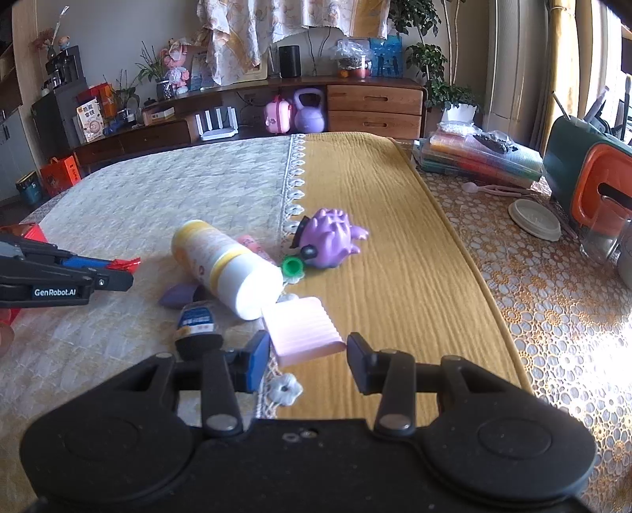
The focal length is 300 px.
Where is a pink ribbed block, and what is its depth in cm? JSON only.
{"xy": [302, 330], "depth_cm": 14.4}
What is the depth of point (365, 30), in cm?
121.5
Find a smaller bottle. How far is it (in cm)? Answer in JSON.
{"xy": [198, 326], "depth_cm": 19.6}
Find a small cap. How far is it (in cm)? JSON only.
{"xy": [293, 268], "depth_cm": 24.9}
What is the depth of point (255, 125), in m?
1.717
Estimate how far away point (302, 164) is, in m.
0.432
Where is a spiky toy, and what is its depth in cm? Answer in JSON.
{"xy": [332, 239], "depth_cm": 22.9}
